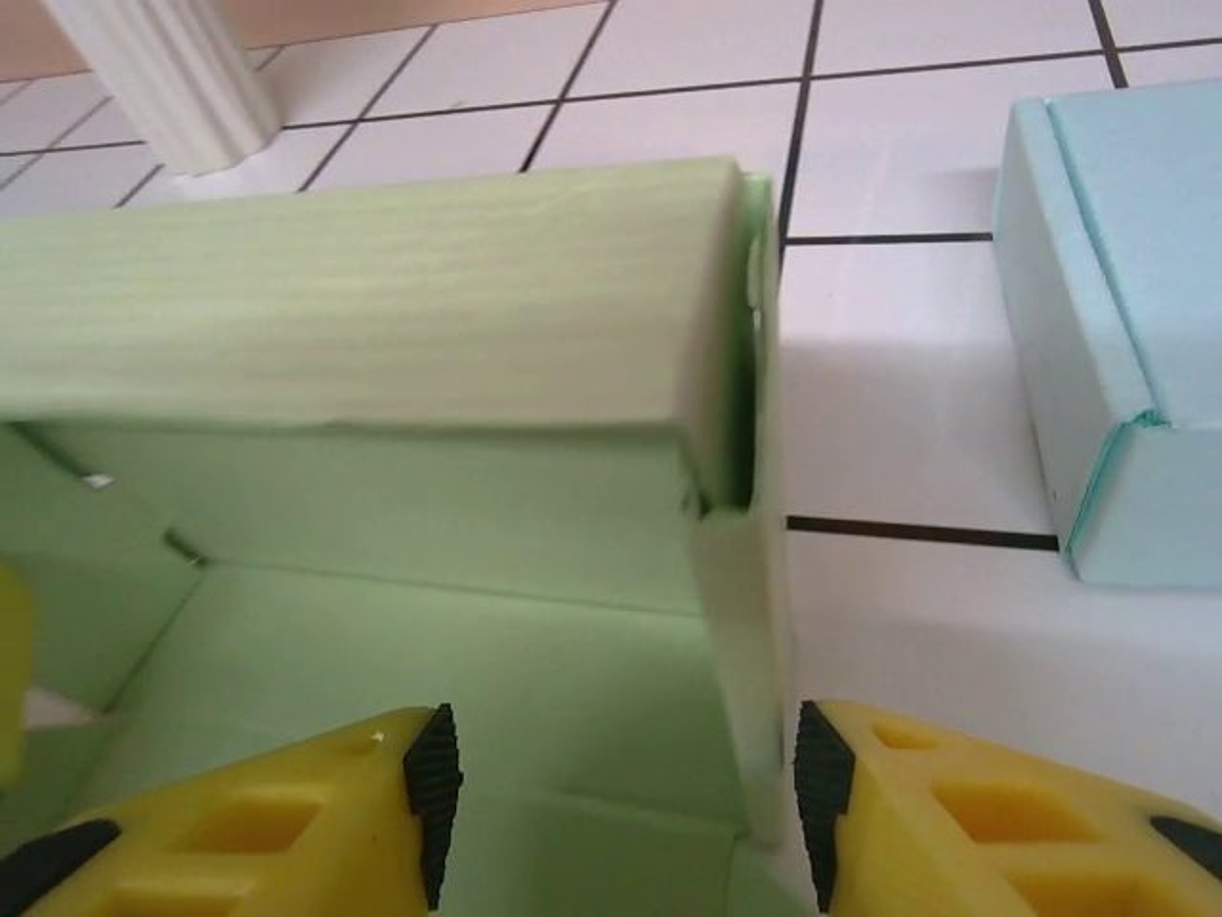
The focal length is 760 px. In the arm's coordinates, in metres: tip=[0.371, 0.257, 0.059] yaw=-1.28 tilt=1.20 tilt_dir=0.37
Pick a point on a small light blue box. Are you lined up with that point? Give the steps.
Small light blue box: at (1110, 191)
Where the gripper would land if lowered straight down: (686, 851)
Gap right in the image: about 0.098 m
Gap up in the image: about 0.102 m
Image right, in the arm's axes = (cos(yaw), sin(yaw)) = (cos(-1.28), sin(-1.28)) = (0.287, -0.958)
Image up, in the arm's axes = (-sin(yaw), cos(yaw)) = (0.958, 0.287)
Move = gap right * image right + gap up * image up = 0.098 * (0.287, -0.958) + 0.102 * (0.958, 0.287) = (0.126, -0.065) m
New position = tip + move = (0.371, 0.257) + (0.126, -0.065) = (0.497, 0.192) m
Length of the move = sqrt(0.126^2 + (-0.065)^2) = 0.142 m
Lined up (within 0.02 m)? 0.142 >= 0.02, so no
